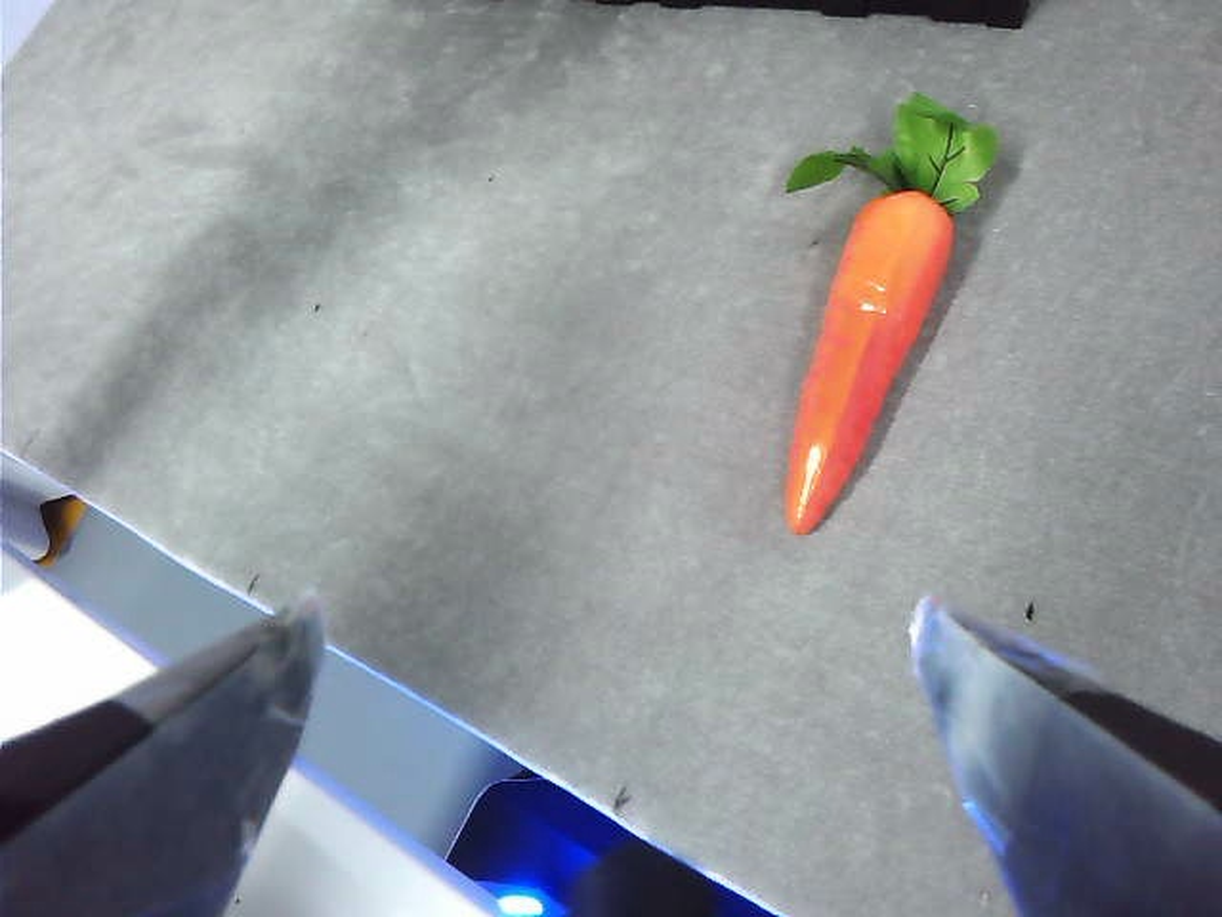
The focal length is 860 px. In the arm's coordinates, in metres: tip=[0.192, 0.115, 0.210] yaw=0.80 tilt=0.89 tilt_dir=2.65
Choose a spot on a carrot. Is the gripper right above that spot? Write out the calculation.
Carrot: at (869, 354)
Where the gripper would land: (801, 780)
Error right in the picture ≈ 0.042 m
Error up in the picture ≈ 0.147 m
Picture right, in the arm's axes = (cos(yaw), sin(yaw)) = (cos(0.80), sin(0.80)) = (0.697, 0.717)
Picture up, in the arm's axes = (-sin(yaw), cos(yaw)) = (-0.717, 0.697)
Move = error right × picture right + error up × picture up = 0.042 × (0.697, 0.717) + 0.147 × (-0.717, 0.697) = (-0.076, 0.133) m
Goal = tip + move = (0.192, 0.115) + (-0.076, 0.133) = (0.116, 0.248) m
Length of the move = √((-0.076)² + 0.133²) = 0.153 m
Lined up (within 0.02 m)? 0.153 ≥ 0.02, so no
